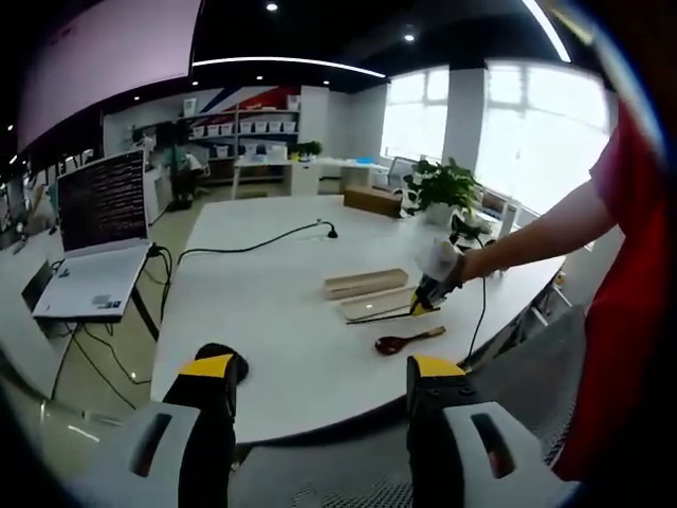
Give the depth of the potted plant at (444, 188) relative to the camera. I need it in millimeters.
About 1010 millimeters
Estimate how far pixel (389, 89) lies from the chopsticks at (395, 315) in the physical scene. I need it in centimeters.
About 503.6 centimeters
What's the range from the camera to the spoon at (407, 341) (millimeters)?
About 411 millimeters
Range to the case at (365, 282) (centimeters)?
About 57.7 centimeters
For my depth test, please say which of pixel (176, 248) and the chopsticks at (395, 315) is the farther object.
Pixel (176, 248)
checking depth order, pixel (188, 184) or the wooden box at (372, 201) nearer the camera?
The wooden box at (372, 201)
